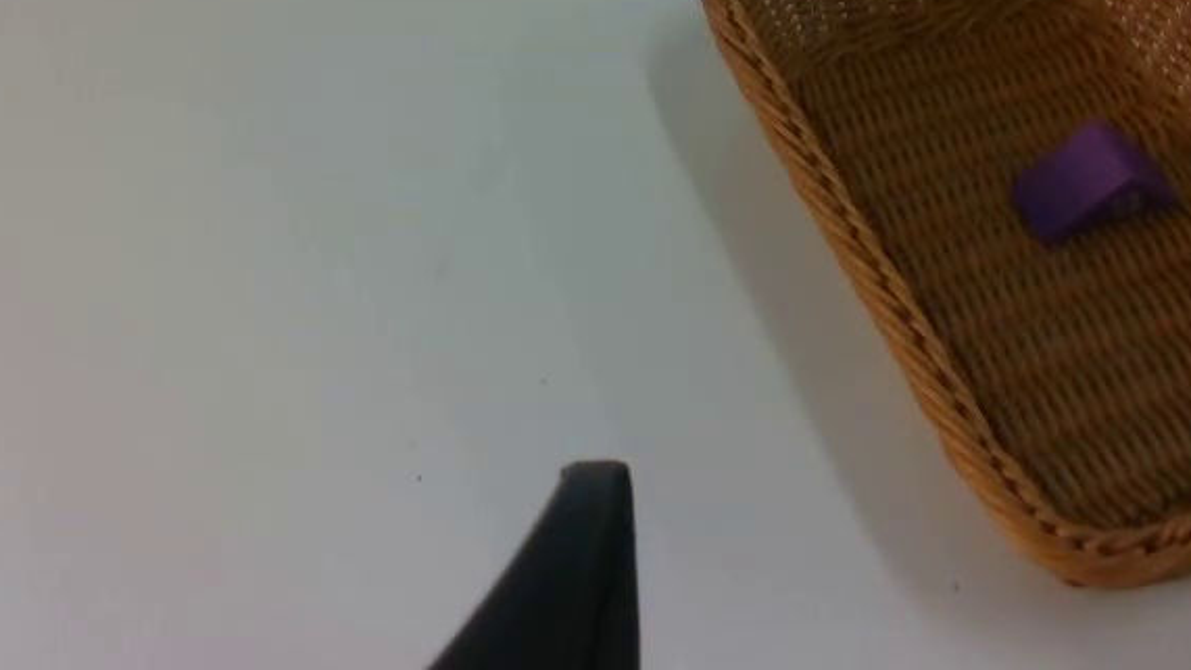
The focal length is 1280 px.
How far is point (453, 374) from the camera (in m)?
0.474
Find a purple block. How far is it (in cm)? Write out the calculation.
Location: (1098, 178)
Opposite edges: (1075, 133), (1102, 222)
Size in pixels = √((1102 - 1075)² + (222 - 133)²) = 93 px
Actual size ≈ 3.6 cm
Depth = focal length × actual size / size in pixels = 1280 × 3.6 / 93 = 49.5 cm
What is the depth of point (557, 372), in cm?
47.2
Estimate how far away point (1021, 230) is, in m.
0.498
